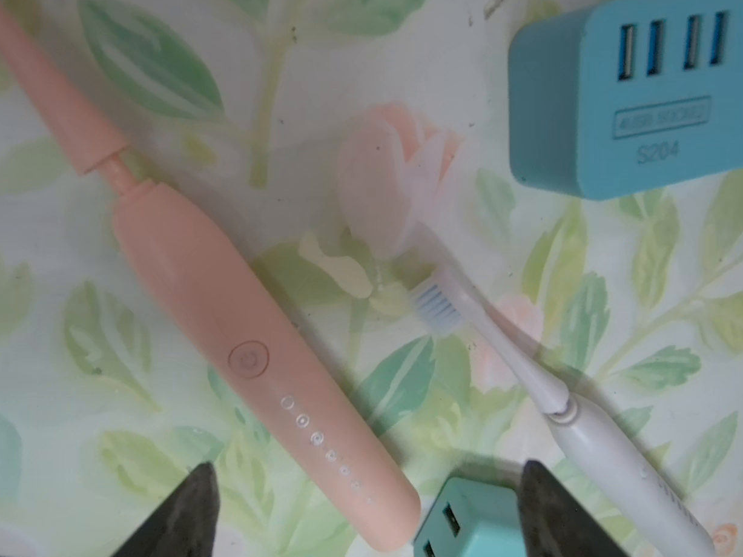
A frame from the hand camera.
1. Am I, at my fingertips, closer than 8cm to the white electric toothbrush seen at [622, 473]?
No
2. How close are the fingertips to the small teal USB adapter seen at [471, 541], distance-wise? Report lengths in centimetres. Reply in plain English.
The distance from the fingertips to the small teal USB adapter seen at [471, 541] is 8.6cm.
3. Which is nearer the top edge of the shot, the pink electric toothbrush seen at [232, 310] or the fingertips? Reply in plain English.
The pink electric toothbrush seen at [232, 310] is closer to the top edge than the fingertips.
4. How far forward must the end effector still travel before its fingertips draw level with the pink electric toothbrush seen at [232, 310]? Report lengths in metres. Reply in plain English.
Projected onto the approach axis, the distance from the fingertips to the pink electric toothbrush seen at [232, 310] comes to 0.028m.
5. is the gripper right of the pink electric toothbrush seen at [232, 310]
Yes
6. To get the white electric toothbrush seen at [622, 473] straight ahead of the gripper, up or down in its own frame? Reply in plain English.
In the gripper frame, the vertical direction toward the white electric toothbrush seen at [622, 473] is down.
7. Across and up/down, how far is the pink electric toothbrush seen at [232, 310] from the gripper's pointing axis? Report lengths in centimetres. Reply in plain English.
To line the gripper up with the pink electric toothbrush seen at [232, 310] in its own frame, it should move 3.7cm left and 2.8cm up.
